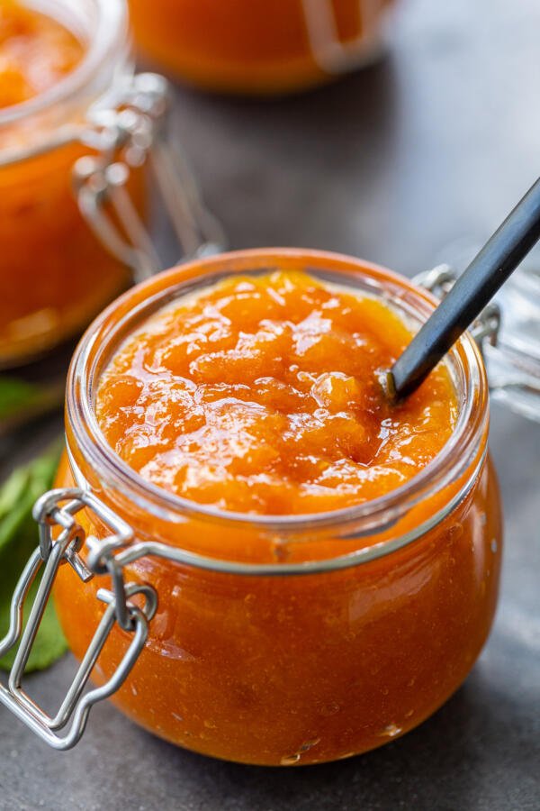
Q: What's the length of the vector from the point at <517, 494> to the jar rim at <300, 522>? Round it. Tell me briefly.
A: Around 12 centimeters.
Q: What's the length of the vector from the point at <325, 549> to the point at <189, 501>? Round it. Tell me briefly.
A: Around 3 centimeters.
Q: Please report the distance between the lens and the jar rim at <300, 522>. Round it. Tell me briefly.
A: Approximately 33 centimeters.
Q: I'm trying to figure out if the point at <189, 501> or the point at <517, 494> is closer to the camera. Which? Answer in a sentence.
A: The point at <189, 501> is in front.
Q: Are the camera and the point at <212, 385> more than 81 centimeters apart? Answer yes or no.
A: no
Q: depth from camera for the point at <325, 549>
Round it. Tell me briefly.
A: Roughly 33 centimeters from the viewpoint.
